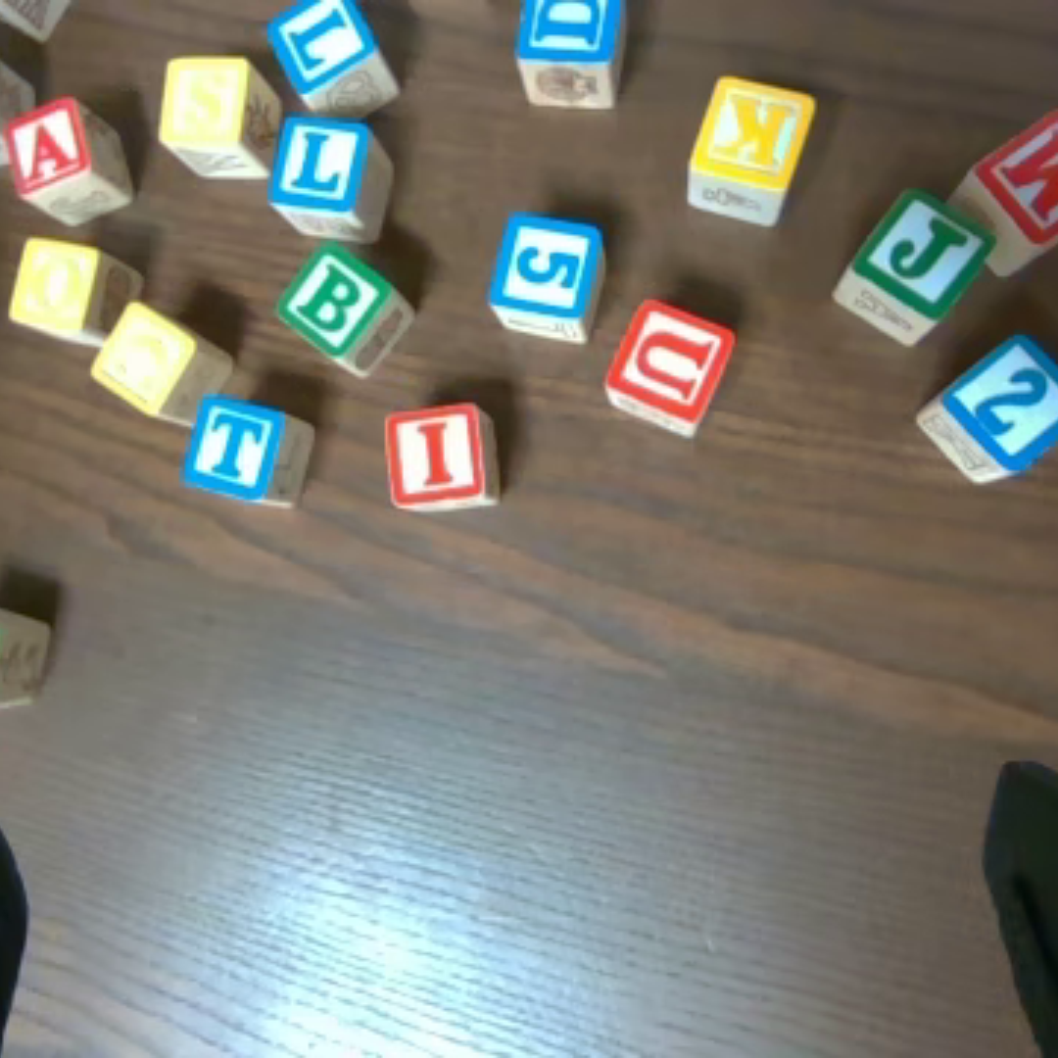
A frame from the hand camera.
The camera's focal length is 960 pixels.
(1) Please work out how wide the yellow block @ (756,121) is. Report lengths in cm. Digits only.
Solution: 3.0
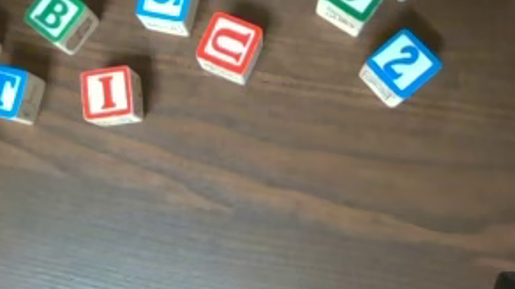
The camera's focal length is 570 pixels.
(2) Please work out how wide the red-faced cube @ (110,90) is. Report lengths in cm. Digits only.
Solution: 3.4
